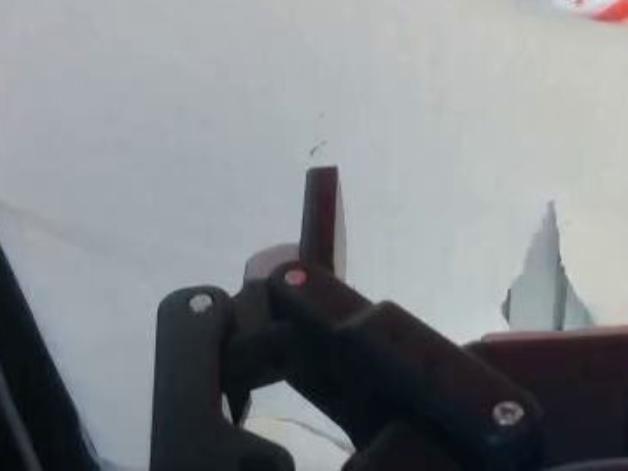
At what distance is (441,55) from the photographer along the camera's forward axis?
61.4cm

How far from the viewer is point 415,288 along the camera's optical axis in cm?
74.5

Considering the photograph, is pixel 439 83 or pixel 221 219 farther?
pixel 221 219

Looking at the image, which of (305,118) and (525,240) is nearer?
(305,118)

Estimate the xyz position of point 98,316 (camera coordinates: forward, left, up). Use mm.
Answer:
(793, 157, -60)

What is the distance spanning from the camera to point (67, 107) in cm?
66.4

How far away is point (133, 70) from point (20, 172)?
0.384 feet

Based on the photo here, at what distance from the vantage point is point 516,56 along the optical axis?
610 mm

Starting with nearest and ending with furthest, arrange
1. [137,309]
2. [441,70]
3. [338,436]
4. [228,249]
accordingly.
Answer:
[441,70] < [228,249] < [137,309] < [338,436]

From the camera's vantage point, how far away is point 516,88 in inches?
24.60

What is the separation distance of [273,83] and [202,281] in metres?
0.179

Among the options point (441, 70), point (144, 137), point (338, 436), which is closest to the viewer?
point (441, 70)

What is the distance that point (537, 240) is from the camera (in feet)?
2.305

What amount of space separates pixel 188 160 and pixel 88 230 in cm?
9.8

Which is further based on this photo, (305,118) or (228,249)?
(228,249)

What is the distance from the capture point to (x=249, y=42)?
620 mm

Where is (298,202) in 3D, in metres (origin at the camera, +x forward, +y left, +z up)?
(0.699, 0.010, 0.022)

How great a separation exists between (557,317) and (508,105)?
0.639 ft

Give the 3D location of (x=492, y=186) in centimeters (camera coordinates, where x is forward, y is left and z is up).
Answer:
(67.7, -11.4, 3.2)

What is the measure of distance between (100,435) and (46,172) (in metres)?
0.284

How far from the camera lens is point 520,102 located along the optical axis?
631 mm

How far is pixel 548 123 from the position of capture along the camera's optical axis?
63.9 cm

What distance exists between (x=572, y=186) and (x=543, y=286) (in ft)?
0.304
